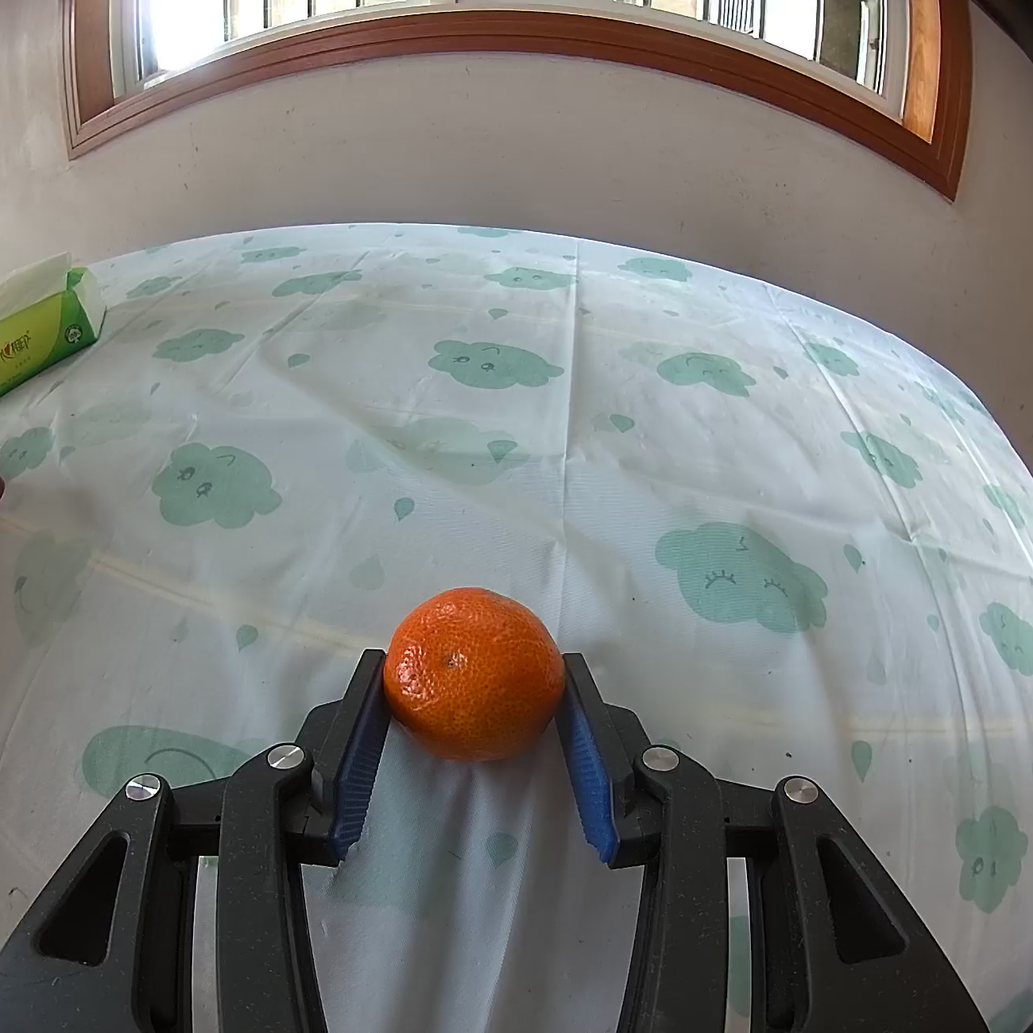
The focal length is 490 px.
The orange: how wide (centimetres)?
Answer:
approx. 3.9 cm
